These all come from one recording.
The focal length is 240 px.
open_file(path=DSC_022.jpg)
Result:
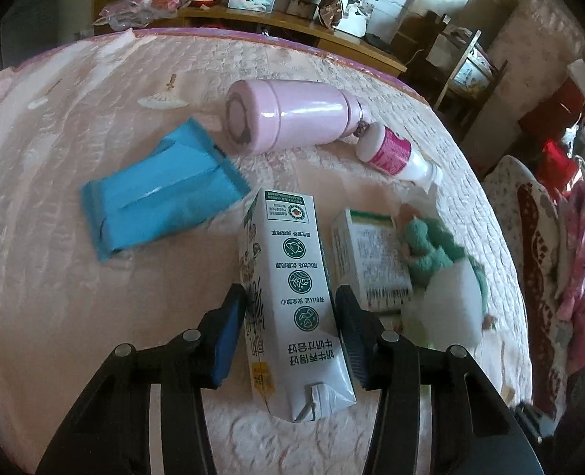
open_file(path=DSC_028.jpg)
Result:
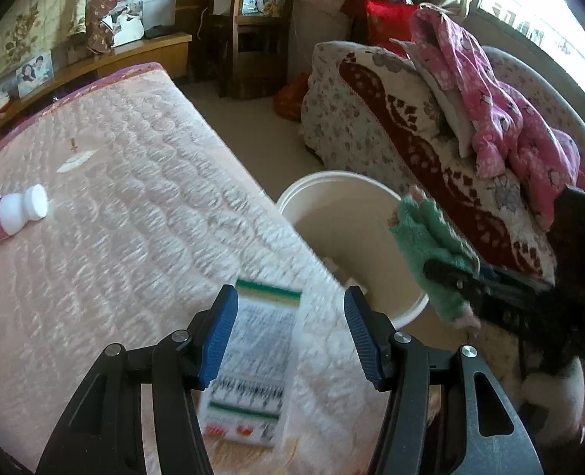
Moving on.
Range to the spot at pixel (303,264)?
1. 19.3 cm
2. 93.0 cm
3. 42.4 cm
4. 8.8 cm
1.
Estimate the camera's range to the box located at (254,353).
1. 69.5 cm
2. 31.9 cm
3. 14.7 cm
3.
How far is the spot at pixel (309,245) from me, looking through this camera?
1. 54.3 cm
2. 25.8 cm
1.
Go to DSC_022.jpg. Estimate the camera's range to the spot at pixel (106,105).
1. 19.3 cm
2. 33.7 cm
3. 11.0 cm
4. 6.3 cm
1.
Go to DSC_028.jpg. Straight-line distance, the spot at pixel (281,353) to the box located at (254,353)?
1.8 cm
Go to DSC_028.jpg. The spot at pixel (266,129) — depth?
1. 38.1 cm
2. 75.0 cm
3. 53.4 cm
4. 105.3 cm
4.
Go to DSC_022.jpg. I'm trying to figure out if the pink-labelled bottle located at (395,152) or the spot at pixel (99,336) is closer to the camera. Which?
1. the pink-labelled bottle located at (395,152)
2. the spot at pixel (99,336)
2.
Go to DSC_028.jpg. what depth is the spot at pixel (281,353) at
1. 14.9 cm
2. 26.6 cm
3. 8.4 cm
1.
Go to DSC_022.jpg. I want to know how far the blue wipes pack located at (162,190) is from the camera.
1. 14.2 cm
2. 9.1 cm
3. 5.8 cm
1.
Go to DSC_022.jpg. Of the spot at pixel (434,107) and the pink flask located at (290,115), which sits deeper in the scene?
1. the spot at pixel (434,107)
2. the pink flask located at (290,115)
1.
